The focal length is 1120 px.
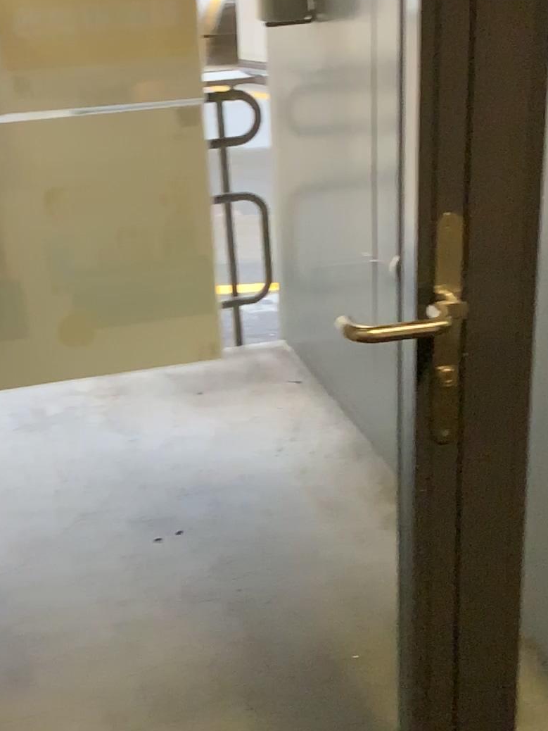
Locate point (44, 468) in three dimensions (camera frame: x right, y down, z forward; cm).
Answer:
(-65, 29, 318)

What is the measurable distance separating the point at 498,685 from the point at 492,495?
0.30 m

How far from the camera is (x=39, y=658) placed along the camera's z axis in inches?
95.2

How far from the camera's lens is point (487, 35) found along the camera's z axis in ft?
3.92

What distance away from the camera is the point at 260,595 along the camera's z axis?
2.60 metres

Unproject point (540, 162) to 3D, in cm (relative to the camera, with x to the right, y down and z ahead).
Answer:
(46, -35, 193)

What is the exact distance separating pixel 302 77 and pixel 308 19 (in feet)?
0.50

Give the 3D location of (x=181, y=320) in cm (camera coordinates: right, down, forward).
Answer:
(-11, -5, 130)

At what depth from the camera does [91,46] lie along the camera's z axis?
116 cm

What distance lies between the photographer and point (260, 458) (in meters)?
3.21

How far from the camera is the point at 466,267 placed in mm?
1288

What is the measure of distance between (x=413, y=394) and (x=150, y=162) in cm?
42

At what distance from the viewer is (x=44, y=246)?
1.23 m

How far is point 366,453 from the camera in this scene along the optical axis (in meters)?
3.18

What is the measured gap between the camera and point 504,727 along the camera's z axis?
5.23 feet
